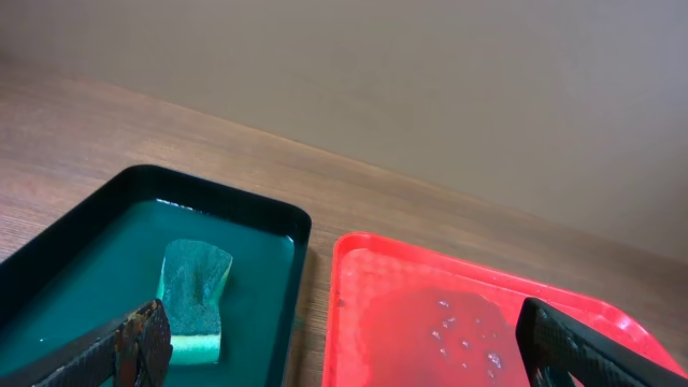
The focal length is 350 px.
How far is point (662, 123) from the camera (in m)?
0.591
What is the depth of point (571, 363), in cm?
7.4
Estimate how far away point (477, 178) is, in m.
0.647
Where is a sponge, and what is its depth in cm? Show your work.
Location: (196, 285)
Edges: (182, 365), (200, 240)
Size in the image = sqrt((200 - 182)^2 + (365 - 240)^2) = 126 px
True size: about 9.6 cm
Distance from the camera = focal length * true size / size in the image = 350 * 9.6 / 126 = 26.7 cm
